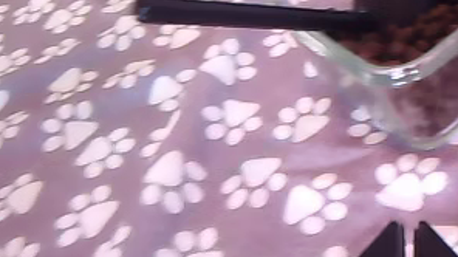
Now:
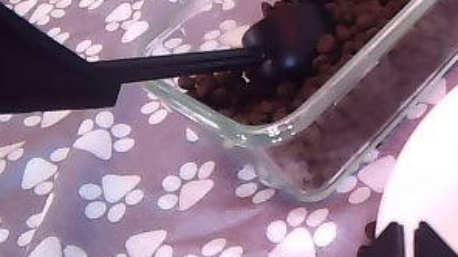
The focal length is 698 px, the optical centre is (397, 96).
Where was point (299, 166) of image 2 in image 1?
[417, 111]
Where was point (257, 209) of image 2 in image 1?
[368, 150]
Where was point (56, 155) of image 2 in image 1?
[183, 76]
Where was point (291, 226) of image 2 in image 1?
[401, 171]
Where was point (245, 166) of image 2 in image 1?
[359, 107]
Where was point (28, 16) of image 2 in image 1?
out of view
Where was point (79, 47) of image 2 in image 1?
out of view
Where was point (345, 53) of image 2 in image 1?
out of view
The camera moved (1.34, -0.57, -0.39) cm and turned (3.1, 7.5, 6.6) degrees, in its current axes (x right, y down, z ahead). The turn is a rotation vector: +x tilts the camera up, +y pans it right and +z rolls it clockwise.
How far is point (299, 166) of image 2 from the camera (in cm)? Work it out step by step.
Match in image 1: (417, 111)
Lens distortion: small
Corrected for the turn = (417, 111) rotated by (-3.1, -7.5, -6.6) degrees = (329, 152)
Parallax in x = 329 − 299 = 30 px
Pixels from centre = 329 − 397 = -68 px
Depth = (focal length × move right − pixels from centre × move ahead) ÷ parallax = (698 × 1.34 − (-68) × (-0.39)) ÷ 30 = (935.32 − 26.52) ÷ 30 = 908.8 ÷ 30 = 30.3 cm
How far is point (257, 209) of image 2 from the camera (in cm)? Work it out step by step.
Match in image 1: (368, 150)
Lens distortion: small
Corrected for the turn = (368, 150) rotated by (-3.1, -7.5, -6.6) degrees = (284, 198)
Parallax in x = 284 − 257 = 27 px
Pixels from centre = 284 − 397 = -113 px
Depth = (focal length × move right − pixels from centre × move ahead) ÷ parallax = (698 × 1.34 − (-113) × (-0.39)) ÷ 27 = (935.32 − 44.07) ÷ 27 = 891.25 ÷ 27 = 33.0 cm
